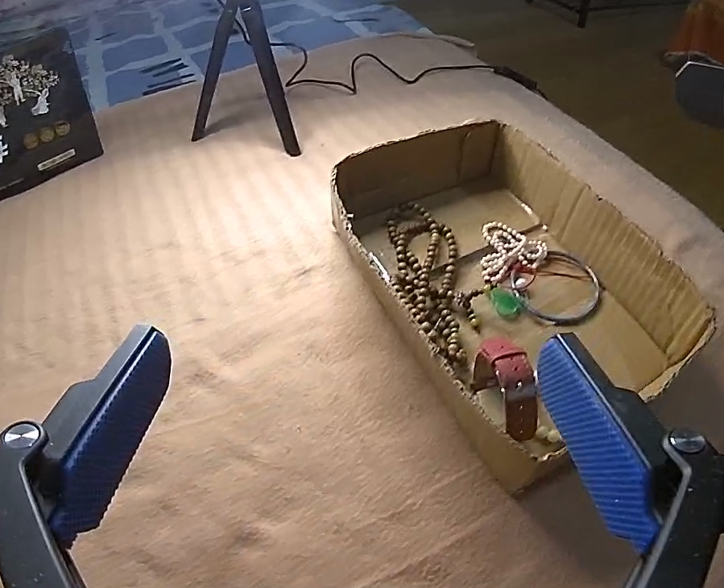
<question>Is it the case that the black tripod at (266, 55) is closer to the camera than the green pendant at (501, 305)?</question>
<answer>no</answer>
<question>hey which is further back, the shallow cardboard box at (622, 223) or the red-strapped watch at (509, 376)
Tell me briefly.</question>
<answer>The shallow cardboard box sits farther back.</answer>
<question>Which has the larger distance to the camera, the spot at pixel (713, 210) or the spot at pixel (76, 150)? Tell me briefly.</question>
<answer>The spot at pixel (713, 210) is more distant.</answer>
